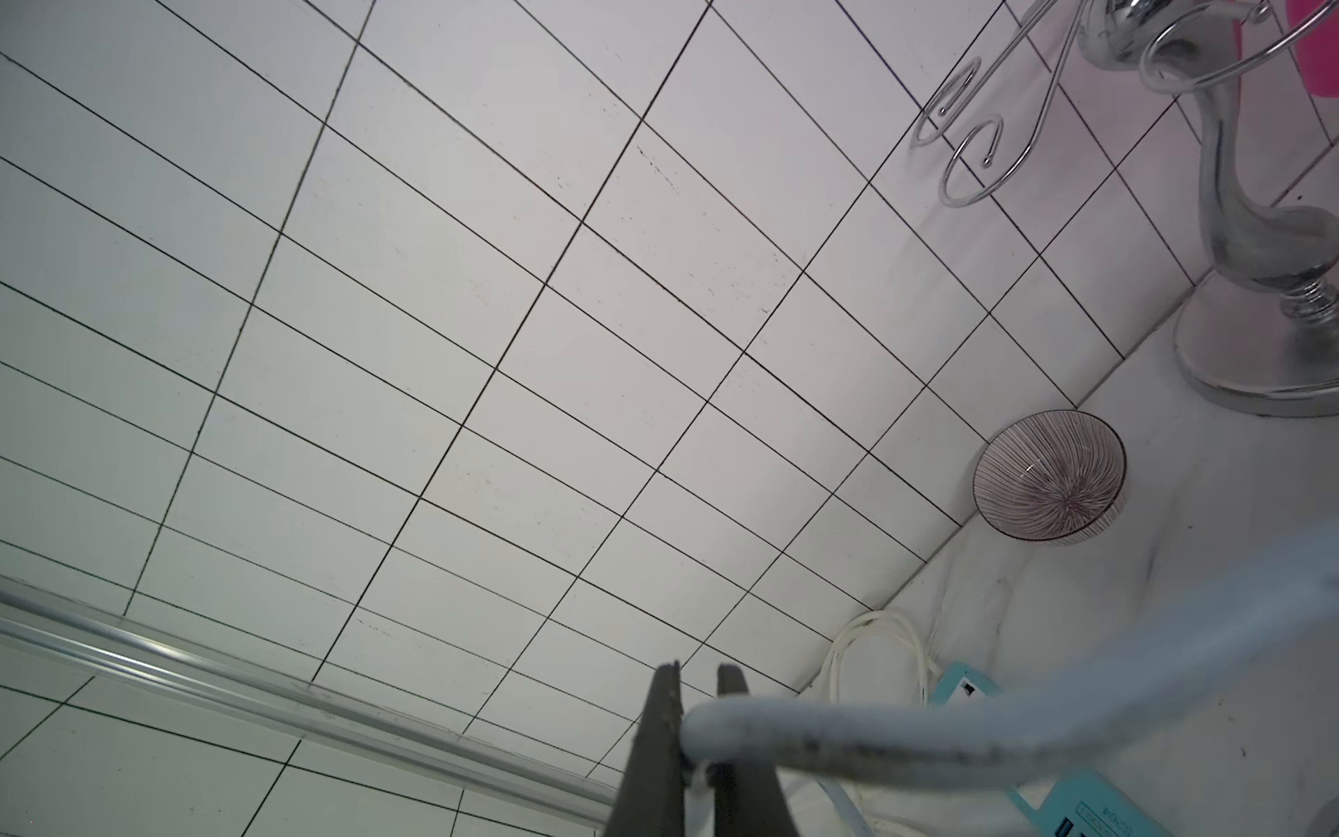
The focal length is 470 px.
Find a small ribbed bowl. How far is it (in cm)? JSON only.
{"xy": [1048, 483], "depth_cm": 40.7}
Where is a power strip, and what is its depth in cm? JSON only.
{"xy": [1076, 806], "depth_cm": 28.3}
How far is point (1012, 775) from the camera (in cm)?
8.2
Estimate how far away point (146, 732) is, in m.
0.39
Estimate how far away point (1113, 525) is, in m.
0.36
